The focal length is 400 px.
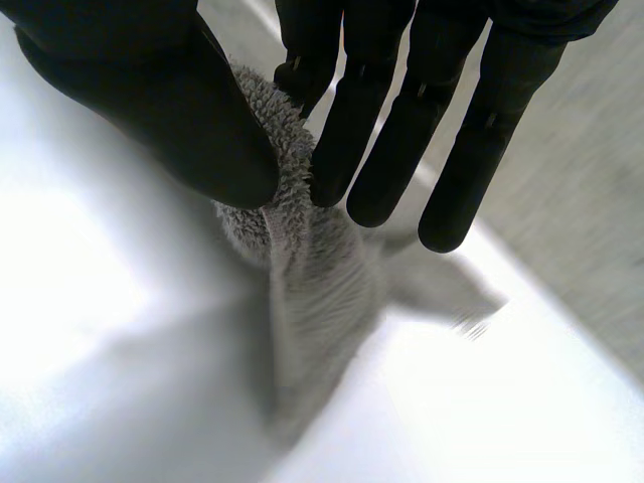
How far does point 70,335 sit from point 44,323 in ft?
0.039

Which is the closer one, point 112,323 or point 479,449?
point 112,323

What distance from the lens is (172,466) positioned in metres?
0.167

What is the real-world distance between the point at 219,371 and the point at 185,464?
0.044 metres

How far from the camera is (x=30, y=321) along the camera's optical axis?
0.564 ft

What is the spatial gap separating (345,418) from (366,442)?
0.060 ft

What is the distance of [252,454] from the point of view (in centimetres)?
18.9

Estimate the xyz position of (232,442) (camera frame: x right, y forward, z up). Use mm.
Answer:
(-41, 187, -97)

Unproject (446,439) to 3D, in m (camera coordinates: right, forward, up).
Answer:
(0.087, 0.269, -0.137)

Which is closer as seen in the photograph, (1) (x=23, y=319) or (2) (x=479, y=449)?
(1) (x=23, y=319)

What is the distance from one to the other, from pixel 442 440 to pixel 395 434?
43mm

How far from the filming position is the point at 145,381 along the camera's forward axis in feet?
0.595

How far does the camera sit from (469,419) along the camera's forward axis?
29.8 centimetres

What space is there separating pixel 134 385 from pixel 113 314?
1.43 inches

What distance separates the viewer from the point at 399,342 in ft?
0.994

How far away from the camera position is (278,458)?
195mm

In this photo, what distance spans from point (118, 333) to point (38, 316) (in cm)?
3.4

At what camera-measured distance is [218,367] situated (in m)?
0.203

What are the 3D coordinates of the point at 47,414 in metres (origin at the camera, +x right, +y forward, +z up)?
(-0.107, 0.156, -0.070)

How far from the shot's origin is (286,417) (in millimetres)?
209

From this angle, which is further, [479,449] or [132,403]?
[479,449]
